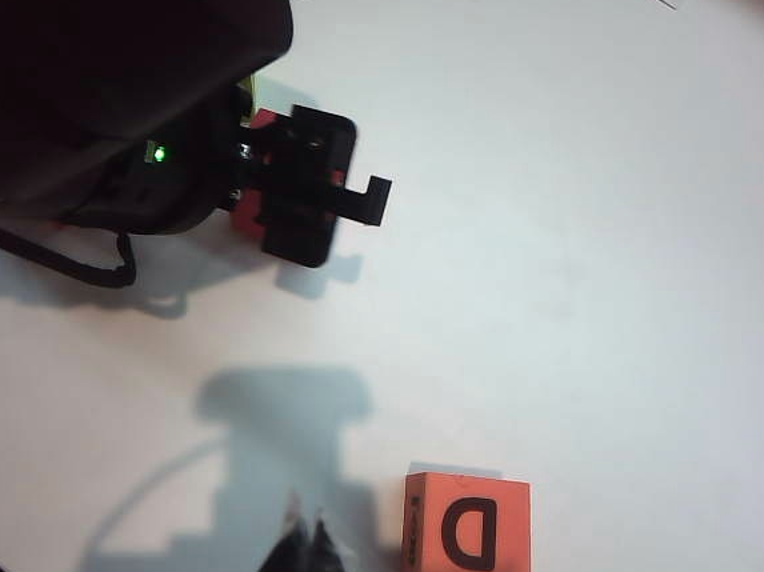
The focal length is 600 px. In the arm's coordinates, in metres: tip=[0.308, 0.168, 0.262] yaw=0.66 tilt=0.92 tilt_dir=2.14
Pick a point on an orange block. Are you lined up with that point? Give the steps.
Orange block: at (468, 524)
Where the gripper would land, going straight down: (294, 533)
Offset right in the picture ≈ 0.078 m
Offset up in the picture ≈ 0.006 m
Picture right, in the arm's axes = (cos(yaw), sin(yaw)) = (cos(0.66), sin(0.66)) = (0.790, 0.613)
Picture up, in the arm's axes = (-sin(yaw), cos(yaw)) = (-0.613, 0.790)
Move = offset right × picture right + offset up × picture up = 0.078 × (0.790, 0.613) + 0.006 × (-0.613, 0.790) = (0.058, 0.053) m
New position = tip + move = (0.308, 0.168) + (0.058, 0.053) = (0.366, 0.221) m
Distance to move = √(0.058² + 0.053²) = 0.079 m
Lined up (within 0.02 m)? 0.079 ≥ 0.02, so no
